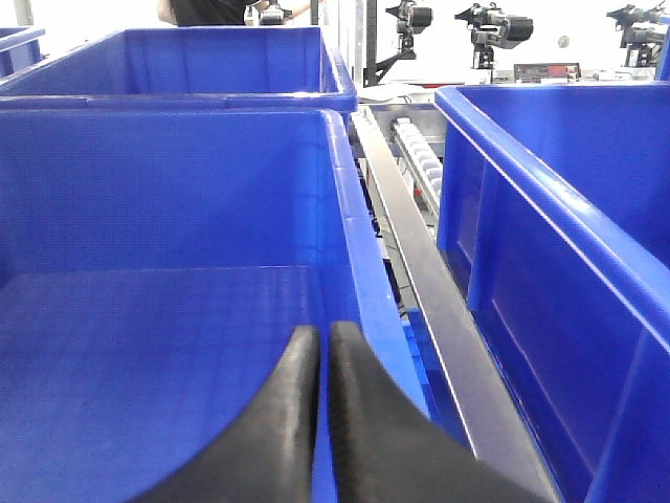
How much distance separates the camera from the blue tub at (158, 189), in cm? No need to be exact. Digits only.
47
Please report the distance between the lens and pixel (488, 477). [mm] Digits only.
65
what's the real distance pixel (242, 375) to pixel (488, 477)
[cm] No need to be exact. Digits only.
33
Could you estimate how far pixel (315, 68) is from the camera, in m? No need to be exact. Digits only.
0.88
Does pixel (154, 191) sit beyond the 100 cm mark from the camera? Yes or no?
No.
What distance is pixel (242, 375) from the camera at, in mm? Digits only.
381
